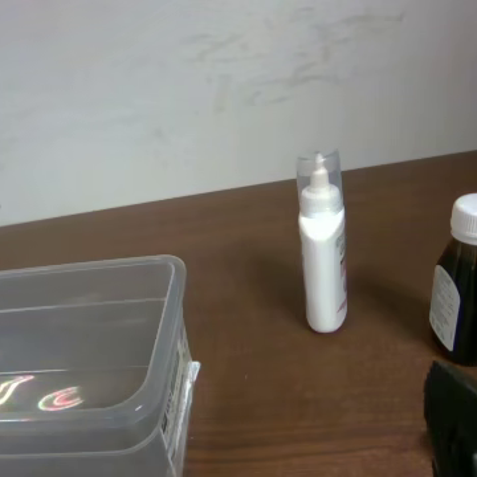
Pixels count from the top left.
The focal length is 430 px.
The left/right displacement of the dark bottle near <472, 284> relative to the tool tip is 17.4 centimeters to the right.
The straight-line distance between the gripper tips and the white bottle near <322, 206> is 22.6 centimeters.
